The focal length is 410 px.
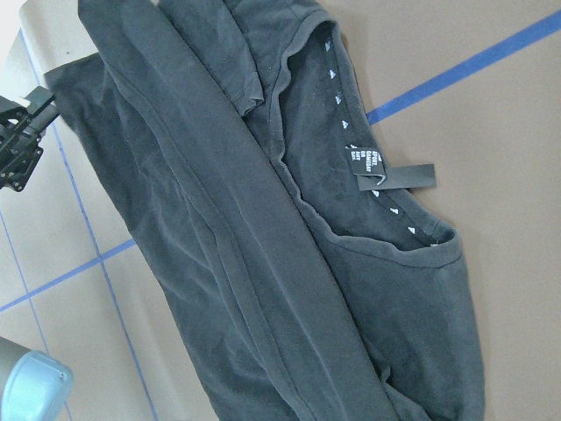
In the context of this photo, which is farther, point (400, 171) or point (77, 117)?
point (77, 117)

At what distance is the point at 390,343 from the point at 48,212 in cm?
66.3

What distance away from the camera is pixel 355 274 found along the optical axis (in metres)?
0.334

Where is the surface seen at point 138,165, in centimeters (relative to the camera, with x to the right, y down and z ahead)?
(-17.1, -5.2, 48.3)

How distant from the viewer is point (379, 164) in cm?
29.7

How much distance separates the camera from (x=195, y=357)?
0.494 metres

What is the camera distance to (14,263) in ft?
3.025

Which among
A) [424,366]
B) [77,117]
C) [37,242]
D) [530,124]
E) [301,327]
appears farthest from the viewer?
[37,242]

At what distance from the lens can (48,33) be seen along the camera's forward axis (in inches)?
23.61

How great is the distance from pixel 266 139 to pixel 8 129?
30.6cm

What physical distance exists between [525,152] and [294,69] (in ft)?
0.593

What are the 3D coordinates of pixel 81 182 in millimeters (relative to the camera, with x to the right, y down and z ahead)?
(-312, -41, 631)

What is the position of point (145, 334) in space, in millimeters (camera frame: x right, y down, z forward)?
(-202, 186, 600)

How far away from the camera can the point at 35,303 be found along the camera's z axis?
0.885 metres

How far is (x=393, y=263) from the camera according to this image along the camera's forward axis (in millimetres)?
311

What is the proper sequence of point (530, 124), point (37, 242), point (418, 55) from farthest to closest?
point (37, 242)
point (418, 55)
point (530, 124)

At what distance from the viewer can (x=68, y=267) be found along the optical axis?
729mm

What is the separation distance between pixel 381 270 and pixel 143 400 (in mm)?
516

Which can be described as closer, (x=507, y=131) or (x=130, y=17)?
(x=507, y=131)

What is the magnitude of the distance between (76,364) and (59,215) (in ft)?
1.027

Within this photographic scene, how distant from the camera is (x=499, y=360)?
28.0 cm

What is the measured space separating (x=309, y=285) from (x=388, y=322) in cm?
7.1

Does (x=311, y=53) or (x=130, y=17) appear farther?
(x=130, y=17)
